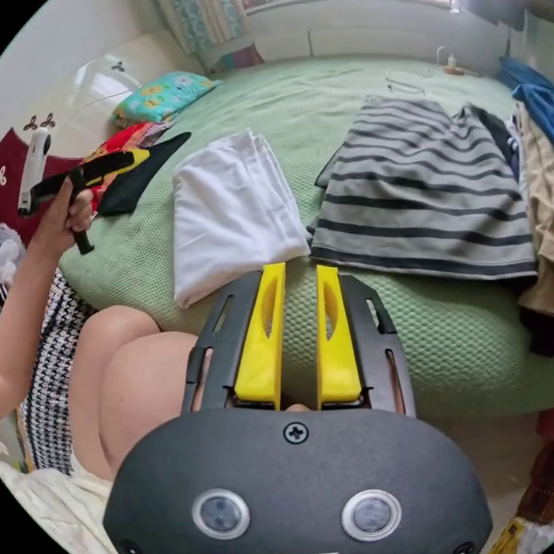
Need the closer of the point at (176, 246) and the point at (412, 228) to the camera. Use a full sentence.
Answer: Comparing the point at (176, 246) with the point at (412, 228), the nearer to the camera is the point at (412, 228).
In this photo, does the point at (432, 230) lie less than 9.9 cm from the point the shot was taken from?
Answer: No.
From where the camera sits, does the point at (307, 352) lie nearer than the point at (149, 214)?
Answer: Yes.
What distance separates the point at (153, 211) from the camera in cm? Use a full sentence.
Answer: The camera is separated from the point at (153, 211) by 36.1 cm.
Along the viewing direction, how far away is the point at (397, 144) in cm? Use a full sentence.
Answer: Measured from the camera, the point at (397, 144) is 20.3 cm away.
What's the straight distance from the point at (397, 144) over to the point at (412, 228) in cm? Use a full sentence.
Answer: The point at (397, 144) and the point at (412, 228) sit about 13.1 cm from each other.
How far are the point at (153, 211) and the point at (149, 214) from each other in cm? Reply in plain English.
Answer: Straight-line distance, the point at (153, 211) to the point at (149, 214): 1.0 cm.
